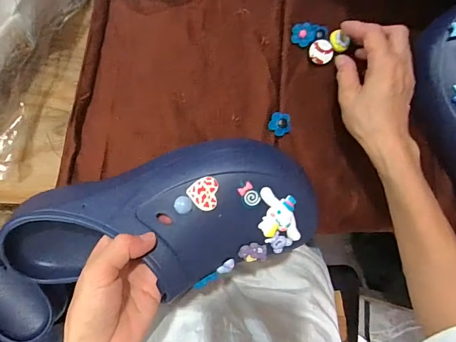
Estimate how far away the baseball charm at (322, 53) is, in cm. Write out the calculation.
Edge pixels: (320, 39), (320, 65)
Physical span ~ 2.9 cm
Span in the image = 65 - 39 = 26 px
Focal length ~ 360 px
Distance from the camera = focal length * physical span / span in the image = 360 * 2.9 / 26 = 40.2 cm
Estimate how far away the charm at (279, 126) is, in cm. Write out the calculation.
Edge pixels: (279, 111), (279, 138)
Physical span ~ 2.9 cm
Span in the image = 138 - 111 = 27 px
Distance from the camera = focal length * physical span / span in the image = 360 * 2.9 / 27 = 38.7 cm
